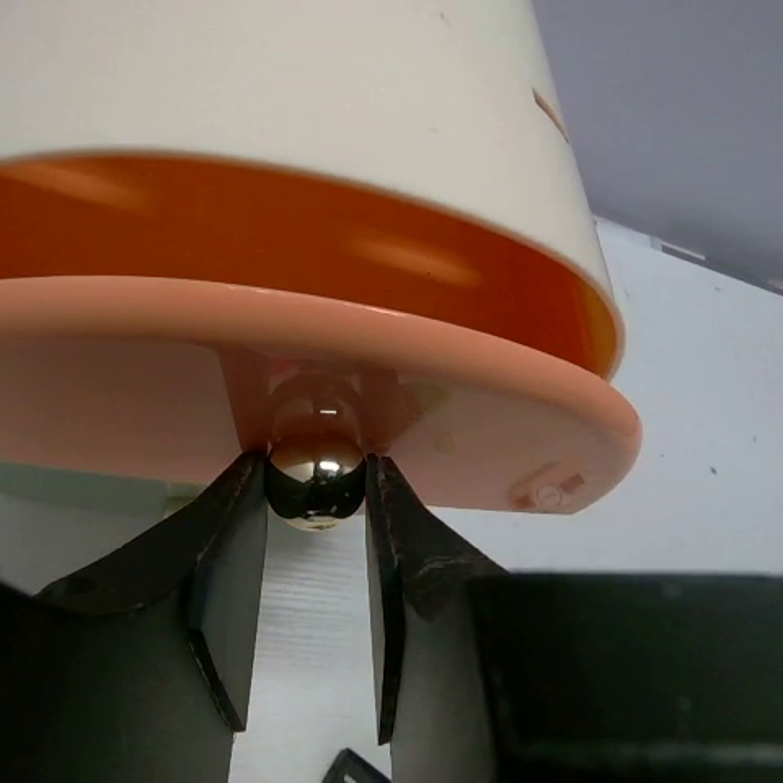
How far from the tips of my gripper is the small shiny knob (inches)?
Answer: About 0.7 in from the small shiny knob.
